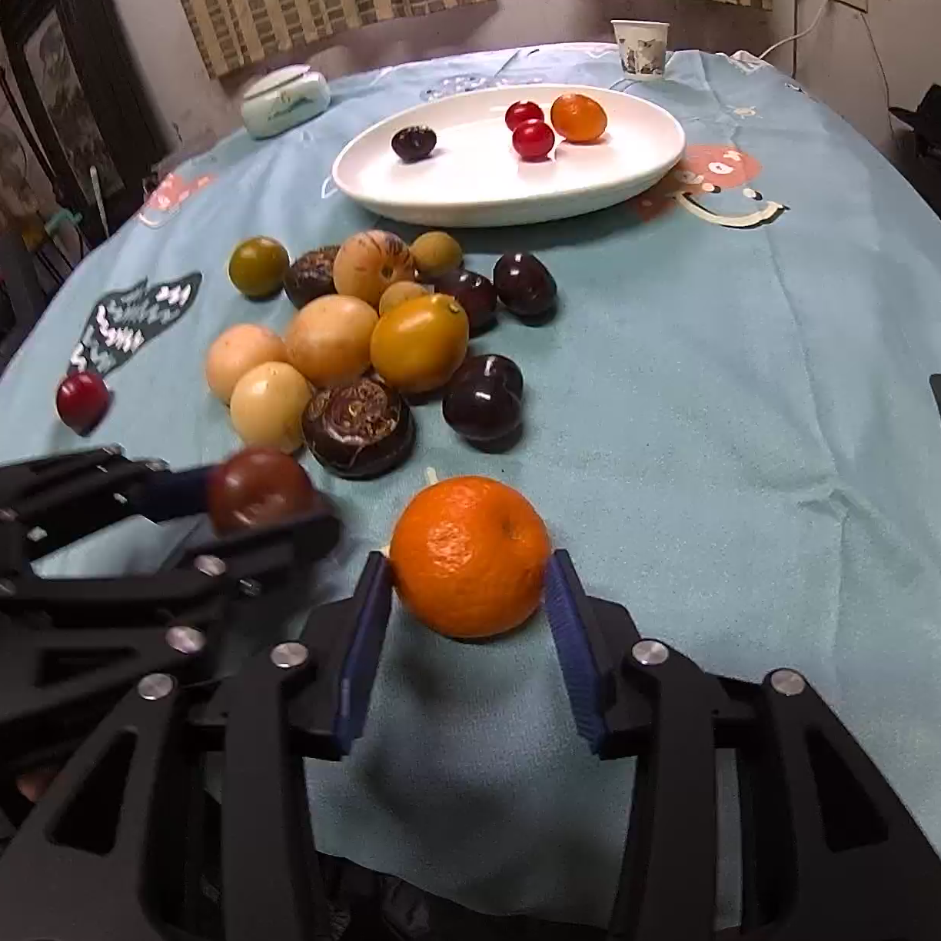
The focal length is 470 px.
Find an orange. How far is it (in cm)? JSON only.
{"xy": [470, 545], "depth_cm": 11.6}
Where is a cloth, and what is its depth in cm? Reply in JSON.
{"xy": [744, 461], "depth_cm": 14.7}
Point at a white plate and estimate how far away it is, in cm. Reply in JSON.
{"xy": [470, 184], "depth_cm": 29.3}
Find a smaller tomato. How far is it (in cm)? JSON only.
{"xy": [530, 139], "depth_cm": 28.2}
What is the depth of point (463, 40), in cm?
89.4
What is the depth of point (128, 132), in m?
1.063
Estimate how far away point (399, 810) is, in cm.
10.5
